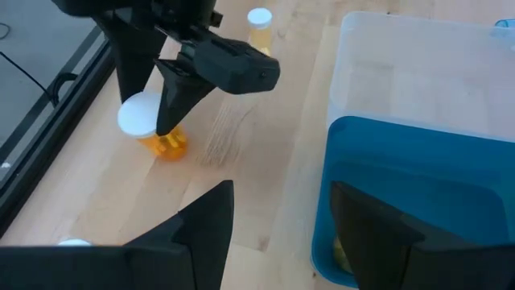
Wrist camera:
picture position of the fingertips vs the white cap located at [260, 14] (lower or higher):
Lower.
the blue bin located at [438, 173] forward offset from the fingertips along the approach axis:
13.1 centimetres.
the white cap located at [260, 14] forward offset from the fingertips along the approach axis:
21.5 centimetres.
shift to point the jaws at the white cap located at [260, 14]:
1.0 centimetres left, 9.4 centimetres up.
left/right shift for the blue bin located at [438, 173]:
16.3 centimetres right.
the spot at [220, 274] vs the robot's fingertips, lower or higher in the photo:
Lower.
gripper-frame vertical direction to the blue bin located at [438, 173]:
Down.
